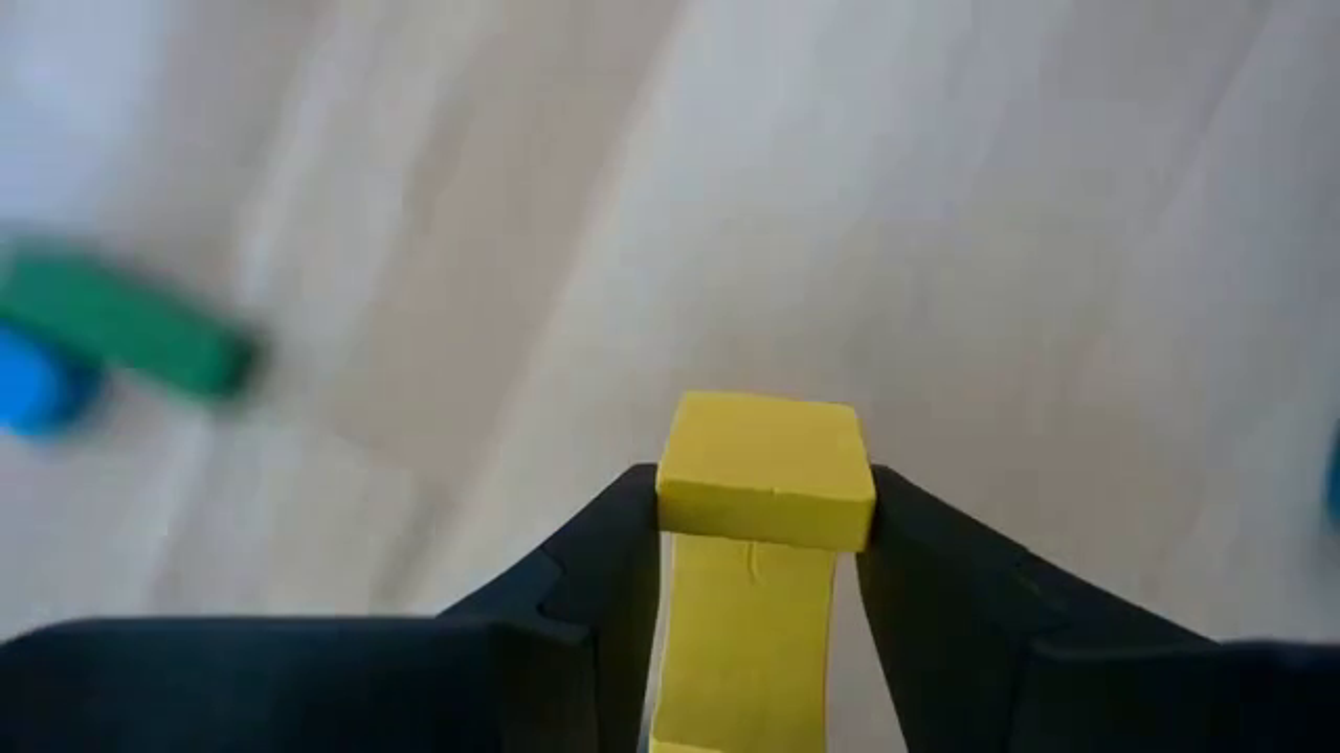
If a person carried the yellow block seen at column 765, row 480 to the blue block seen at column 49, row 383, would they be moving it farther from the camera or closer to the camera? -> farther
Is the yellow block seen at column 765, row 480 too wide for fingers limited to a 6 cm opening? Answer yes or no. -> no
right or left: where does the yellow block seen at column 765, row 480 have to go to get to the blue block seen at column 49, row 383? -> left
